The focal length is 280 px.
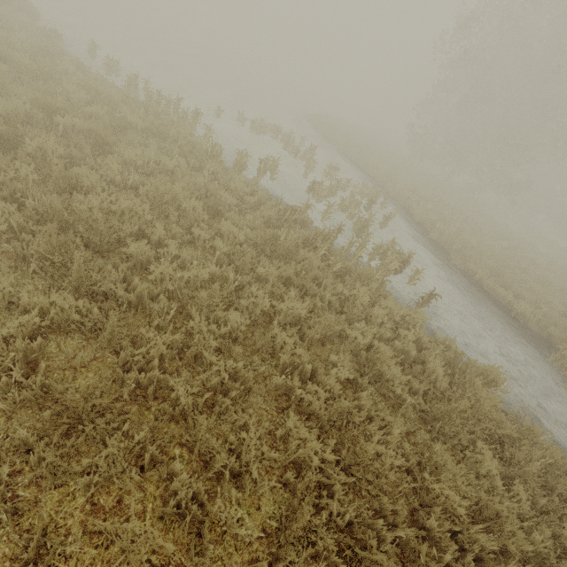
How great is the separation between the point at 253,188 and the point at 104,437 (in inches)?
286

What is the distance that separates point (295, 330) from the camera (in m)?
4.71

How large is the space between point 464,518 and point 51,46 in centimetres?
1553

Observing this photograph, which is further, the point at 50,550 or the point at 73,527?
the point at 73,527

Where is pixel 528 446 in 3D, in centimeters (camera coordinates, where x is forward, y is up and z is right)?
(470, -269, 406)

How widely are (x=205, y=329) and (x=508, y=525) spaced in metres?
4.31

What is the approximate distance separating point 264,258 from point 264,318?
151 centimetres

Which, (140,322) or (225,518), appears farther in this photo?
(140,322)

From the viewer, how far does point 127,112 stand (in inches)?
333

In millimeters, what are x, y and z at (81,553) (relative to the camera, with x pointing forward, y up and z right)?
(2264, -2154, -1609)

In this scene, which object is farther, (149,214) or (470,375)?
(470,375)

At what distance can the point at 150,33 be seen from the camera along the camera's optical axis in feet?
95.0

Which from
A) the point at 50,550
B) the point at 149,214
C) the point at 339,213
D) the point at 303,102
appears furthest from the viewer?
the point at 303,102

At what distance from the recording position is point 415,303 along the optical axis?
7.99 meters

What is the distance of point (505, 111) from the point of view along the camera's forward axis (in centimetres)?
2331

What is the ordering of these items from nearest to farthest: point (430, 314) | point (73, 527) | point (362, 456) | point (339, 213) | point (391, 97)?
1. point (73, 527)
2. point (362, 456)
3. point (430, 314)
4. point (339, 213)
5. point (391, 97)

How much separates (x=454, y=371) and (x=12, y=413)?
21.6 ft

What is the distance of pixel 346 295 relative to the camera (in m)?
5.96

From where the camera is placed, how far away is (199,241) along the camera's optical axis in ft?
18.4

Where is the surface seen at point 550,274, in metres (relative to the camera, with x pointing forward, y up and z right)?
(15.20, 0.50, 14.32)

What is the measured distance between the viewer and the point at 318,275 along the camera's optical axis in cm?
587

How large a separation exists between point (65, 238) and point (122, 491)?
314 cm

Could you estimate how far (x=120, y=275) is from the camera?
4.01 m
